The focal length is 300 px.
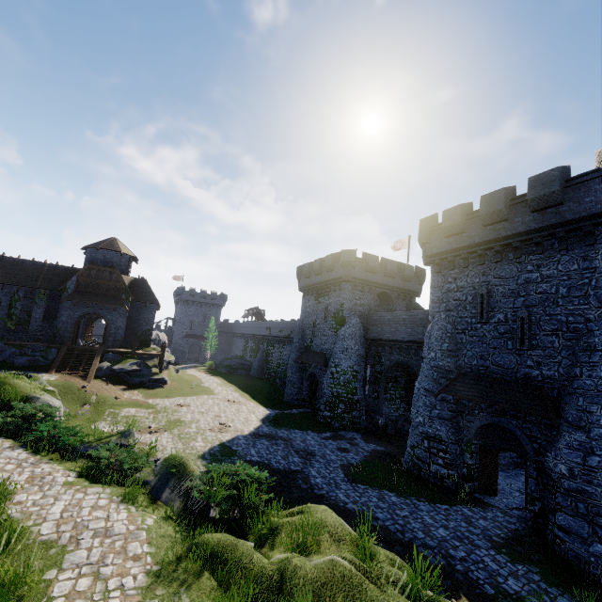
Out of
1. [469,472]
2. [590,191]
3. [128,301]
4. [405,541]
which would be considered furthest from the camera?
[128,301]

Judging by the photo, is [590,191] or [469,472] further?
[469,472]

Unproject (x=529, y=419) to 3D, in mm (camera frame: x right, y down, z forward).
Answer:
(11278, 5837, 14883)

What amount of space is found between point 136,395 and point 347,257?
80.2 feet

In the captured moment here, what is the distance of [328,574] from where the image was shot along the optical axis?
19.9 feet

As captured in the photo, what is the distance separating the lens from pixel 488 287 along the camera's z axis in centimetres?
1764

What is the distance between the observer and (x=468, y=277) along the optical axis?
1884 cm

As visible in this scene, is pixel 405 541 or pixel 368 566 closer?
pixel 368 566

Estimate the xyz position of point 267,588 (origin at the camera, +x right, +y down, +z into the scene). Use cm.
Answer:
(-65, 558, 584)

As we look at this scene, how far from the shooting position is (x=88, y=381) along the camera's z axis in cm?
2694

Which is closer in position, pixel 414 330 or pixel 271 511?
pixel 271 511

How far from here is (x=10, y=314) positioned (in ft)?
107

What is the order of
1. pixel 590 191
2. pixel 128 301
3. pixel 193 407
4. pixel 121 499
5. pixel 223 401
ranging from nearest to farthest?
pixel 121 499 < pixel 590 191 < pixel 193 407 < pixel 223 401 < pixel 128 301

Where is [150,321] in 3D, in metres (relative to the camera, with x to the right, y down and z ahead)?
(-19.45, 2.61, 38.78)

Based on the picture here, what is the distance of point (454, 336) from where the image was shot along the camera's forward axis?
19094 millimetres

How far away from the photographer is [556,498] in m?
13.0

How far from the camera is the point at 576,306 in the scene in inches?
548

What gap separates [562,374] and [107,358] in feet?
121

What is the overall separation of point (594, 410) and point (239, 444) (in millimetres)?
18220

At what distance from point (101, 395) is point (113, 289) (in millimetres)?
13709

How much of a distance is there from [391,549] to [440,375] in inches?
409

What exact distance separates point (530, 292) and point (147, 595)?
1887 centimetres

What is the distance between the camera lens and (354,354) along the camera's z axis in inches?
1147
